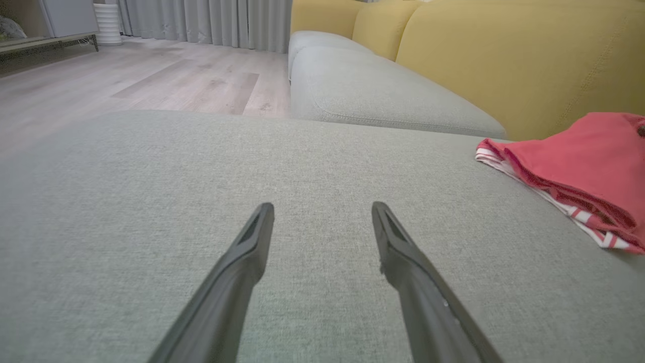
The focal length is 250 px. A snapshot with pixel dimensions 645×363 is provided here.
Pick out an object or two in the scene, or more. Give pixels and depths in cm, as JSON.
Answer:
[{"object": "garment", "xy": [579, 171], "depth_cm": 24.6}]

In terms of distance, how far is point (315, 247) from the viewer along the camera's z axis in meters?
0.169

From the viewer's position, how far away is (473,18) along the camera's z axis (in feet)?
2.851

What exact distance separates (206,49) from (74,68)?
4.595 feet

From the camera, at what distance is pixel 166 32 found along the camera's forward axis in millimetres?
2959

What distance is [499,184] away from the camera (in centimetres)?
26.8

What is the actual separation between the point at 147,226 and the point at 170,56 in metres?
2.799

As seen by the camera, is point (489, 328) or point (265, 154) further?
point (265, 154)

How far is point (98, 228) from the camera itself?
0.530ft

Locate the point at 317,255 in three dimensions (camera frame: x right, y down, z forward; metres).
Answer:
(-0.004, 0.042, 0.165)

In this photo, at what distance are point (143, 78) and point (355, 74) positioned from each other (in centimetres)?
161.4

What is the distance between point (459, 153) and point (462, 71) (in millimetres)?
769

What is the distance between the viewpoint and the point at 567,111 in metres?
0.565

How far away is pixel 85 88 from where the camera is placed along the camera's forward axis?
1.353 metres

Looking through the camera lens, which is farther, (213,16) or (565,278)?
(213,16)

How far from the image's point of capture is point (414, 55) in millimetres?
1253

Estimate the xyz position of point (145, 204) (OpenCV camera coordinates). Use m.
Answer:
(-0.134, 0.010, 0.183)
